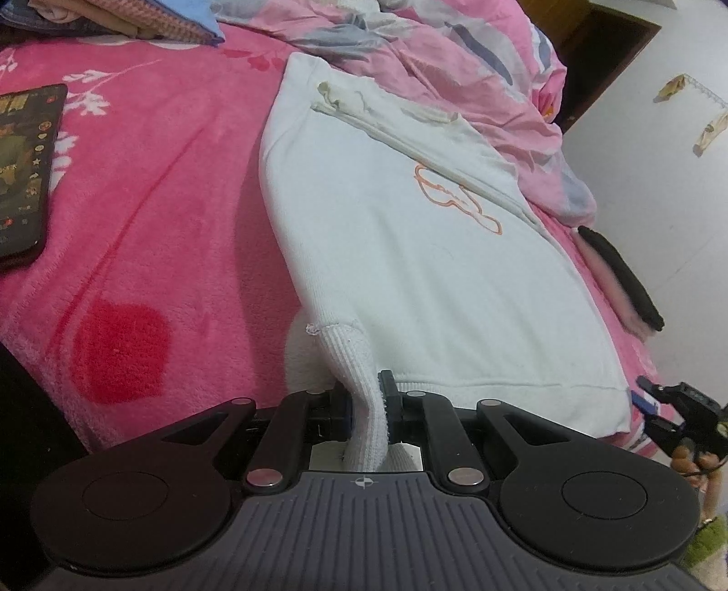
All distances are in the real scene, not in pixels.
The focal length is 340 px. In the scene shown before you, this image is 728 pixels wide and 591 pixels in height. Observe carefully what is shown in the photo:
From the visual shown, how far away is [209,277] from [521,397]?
21.0 centimetres

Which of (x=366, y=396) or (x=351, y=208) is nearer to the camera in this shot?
(x=366, y=396)

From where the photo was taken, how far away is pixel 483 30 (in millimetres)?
642

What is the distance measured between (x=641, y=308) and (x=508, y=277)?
52.0cm

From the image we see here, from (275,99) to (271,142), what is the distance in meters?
0.102

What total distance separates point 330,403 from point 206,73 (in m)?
0.344

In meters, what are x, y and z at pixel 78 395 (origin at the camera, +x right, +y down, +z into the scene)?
(-0.115, 0.038, 0.096)

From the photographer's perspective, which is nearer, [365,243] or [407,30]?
[365,243]

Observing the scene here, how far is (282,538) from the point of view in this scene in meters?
0.044

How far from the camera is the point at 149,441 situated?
0.064m

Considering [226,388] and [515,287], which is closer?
[226,388]

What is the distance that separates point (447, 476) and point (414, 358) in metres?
0.120

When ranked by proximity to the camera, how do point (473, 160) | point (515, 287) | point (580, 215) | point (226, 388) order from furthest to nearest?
1. point (580, 215)
2. point (473, 160)
3. point (515, 287)
4. point (226, 388)

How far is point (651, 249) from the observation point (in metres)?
1.206

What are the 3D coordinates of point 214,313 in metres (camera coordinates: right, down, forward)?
(-0.066, 0.006, 0.139)

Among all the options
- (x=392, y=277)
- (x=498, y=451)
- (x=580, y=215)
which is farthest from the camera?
(x=580, y=215)

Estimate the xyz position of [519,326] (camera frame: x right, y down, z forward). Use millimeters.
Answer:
(127, 22, 263)

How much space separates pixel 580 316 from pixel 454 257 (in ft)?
0.759

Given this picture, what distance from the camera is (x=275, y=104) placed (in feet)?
0.878

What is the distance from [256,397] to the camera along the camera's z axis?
0.133 meters

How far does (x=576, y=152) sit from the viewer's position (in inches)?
65.52

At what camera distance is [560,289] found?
0.387 meters

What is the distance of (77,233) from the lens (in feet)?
0.362
